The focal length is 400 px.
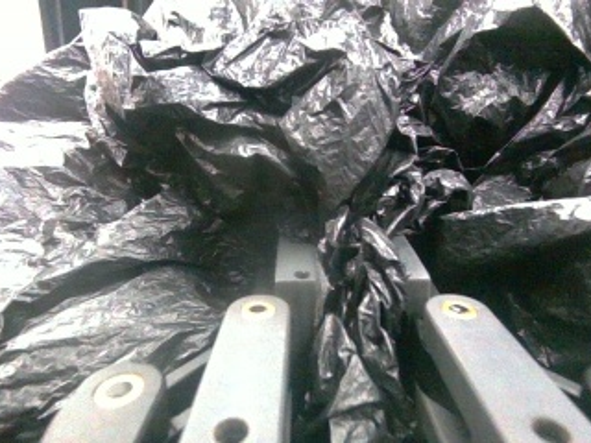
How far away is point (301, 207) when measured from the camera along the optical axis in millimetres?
120

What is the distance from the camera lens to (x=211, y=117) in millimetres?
111

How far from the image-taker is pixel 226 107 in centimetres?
11.4

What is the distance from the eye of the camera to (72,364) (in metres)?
0.096

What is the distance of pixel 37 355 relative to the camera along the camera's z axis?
0.097 metres

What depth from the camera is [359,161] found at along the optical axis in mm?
106

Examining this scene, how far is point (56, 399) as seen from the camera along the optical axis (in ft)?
0.306

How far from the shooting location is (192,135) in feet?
0.387

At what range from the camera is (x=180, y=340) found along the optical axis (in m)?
0.105
